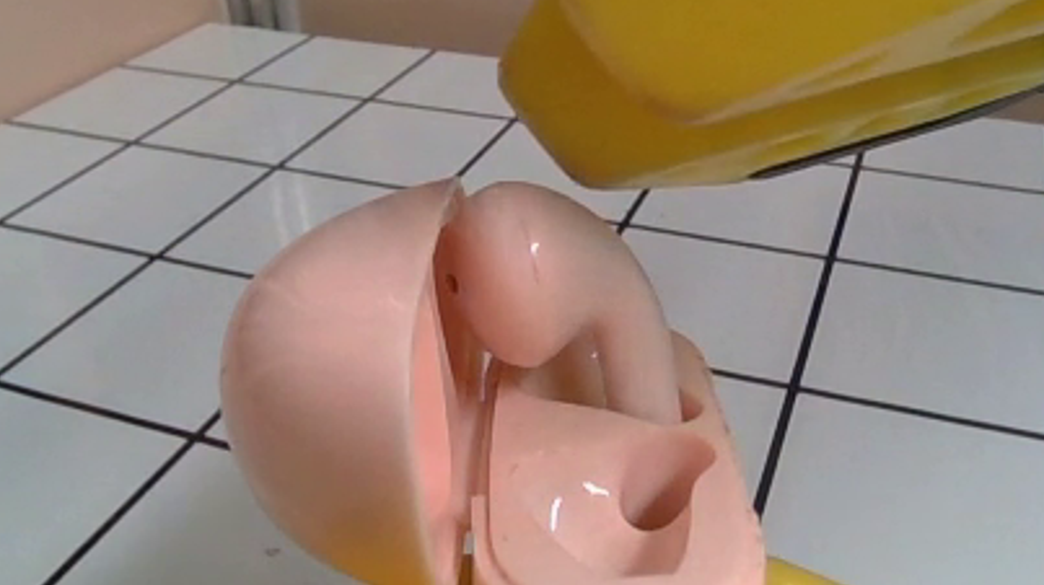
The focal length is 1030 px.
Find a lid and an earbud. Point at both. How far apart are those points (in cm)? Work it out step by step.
Lid: at (353, 371), depth ≈ 7.0 cm
Earbud: at (537, 270), depth ≈ 8.1 cm
Gap in the image plane ≈ 1.4 cm
Depth gap = 8.1 − 7.0 = 1.1 cm
Distance = √(gap in the image plane² + depth gap²) = √(1.4² + 1.1²) = 1.8 cm
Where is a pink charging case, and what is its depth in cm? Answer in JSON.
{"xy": [387, 443], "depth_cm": 7.0}
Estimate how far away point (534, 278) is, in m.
0.08
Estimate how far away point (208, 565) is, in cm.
32.1
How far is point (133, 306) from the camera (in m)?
0.45
